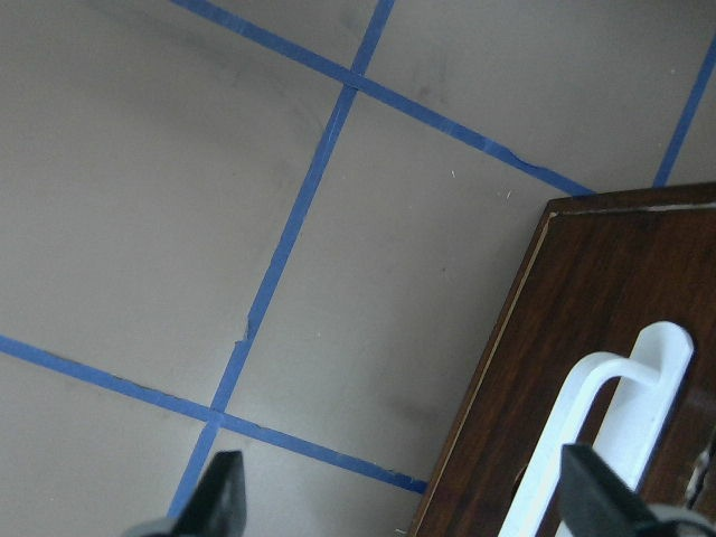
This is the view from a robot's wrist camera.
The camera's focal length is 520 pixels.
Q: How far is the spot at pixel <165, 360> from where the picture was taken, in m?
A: 0.339 m
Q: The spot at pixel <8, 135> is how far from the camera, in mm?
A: 313 mm
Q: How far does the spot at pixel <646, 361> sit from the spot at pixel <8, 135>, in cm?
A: 36.9 cm
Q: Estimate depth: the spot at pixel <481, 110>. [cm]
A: 36.1 cm
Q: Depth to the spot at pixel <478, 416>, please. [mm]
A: 347 mm
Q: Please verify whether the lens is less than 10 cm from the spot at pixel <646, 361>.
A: No
